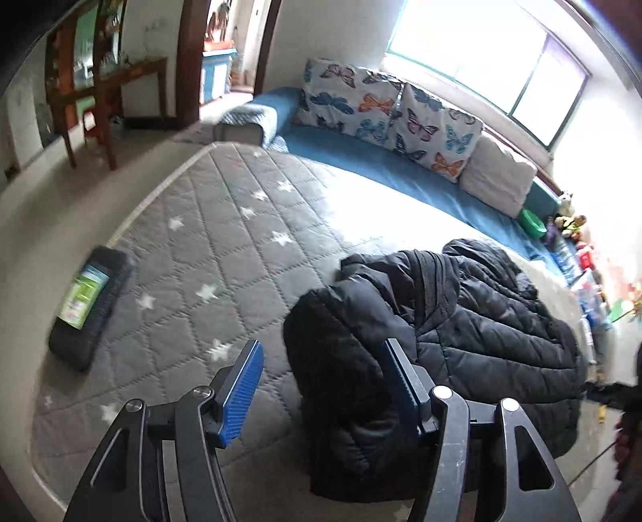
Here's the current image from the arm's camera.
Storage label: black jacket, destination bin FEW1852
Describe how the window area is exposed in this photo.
very bright, overexposed
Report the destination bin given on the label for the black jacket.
FEW1852
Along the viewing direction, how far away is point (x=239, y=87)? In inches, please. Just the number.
114.3
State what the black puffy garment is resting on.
The black puffy garment is on the grey quilted surface.
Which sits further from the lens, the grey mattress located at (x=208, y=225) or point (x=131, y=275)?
grey mattress located at (x=208, y=225)
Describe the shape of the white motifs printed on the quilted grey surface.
five-pointed stars
